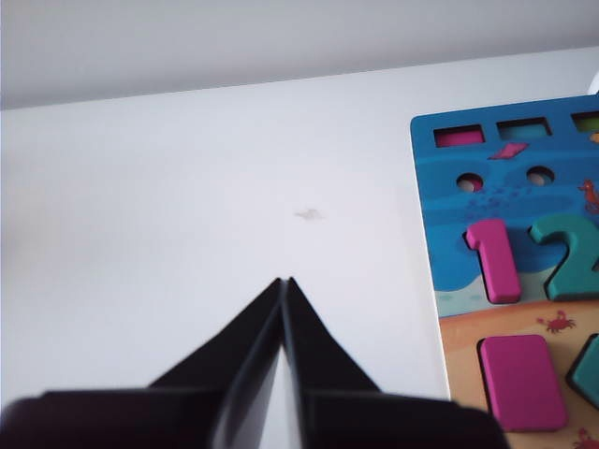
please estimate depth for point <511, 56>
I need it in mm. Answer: Point <511, 56> sits about 466 mm away.
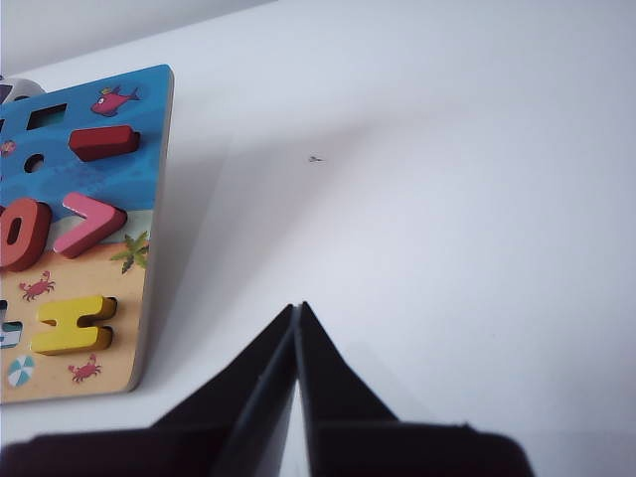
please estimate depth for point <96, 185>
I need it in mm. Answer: Point <96, 185> sits about 234 mm away.
